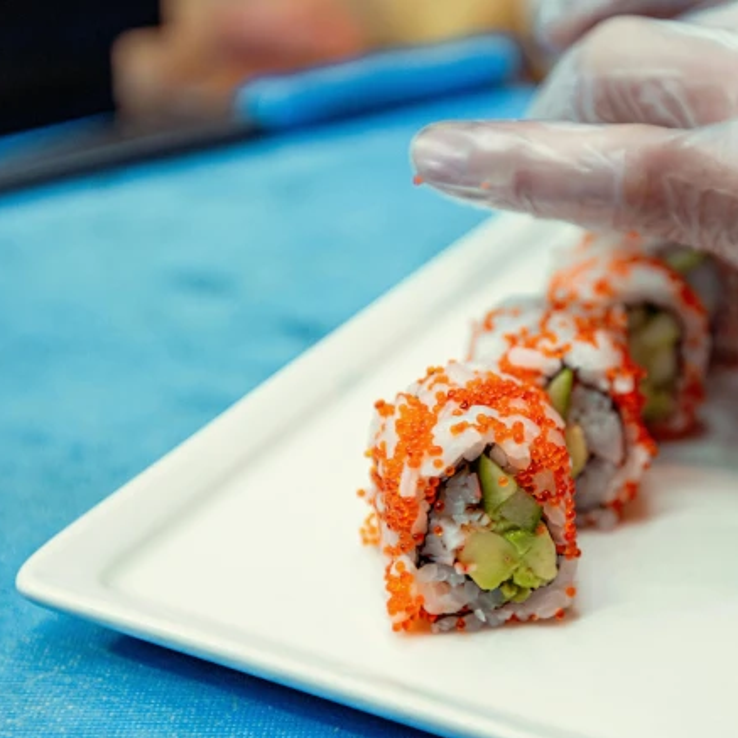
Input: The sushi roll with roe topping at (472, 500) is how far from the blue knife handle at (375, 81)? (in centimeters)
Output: 35.2
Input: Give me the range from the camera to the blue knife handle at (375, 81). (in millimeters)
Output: 665
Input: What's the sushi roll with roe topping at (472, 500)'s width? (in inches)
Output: 1.6
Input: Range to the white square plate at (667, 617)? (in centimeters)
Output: 36.2
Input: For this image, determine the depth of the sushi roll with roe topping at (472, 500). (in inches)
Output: 13.8
